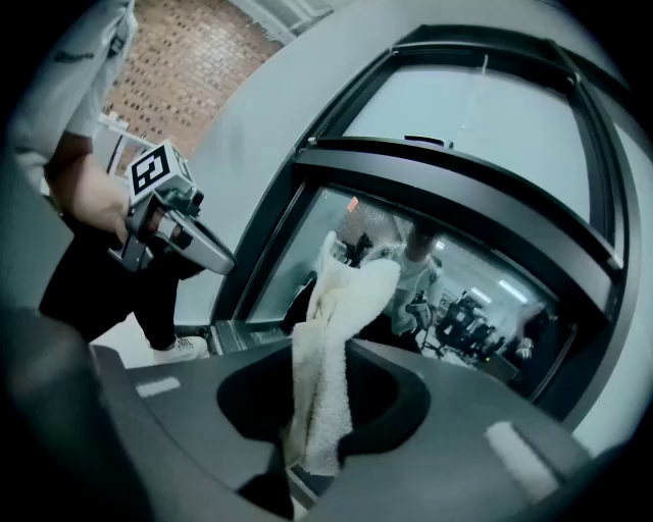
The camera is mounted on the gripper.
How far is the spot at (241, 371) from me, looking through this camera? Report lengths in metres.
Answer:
roughly 0.051 metres
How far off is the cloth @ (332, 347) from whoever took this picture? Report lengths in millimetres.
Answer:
roughly 92 millimetres
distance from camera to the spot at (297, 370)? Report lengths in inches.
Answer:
roughly 3.3 inches
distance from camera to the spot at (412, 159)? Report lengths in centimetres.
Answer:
roughly 30.2 centimetres
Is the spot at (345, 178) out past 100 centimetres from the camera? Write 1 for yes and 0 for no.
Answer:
0
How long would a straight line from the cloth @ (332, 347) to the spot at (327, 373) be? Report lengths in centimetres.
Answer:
roughly 1.8 centimetres
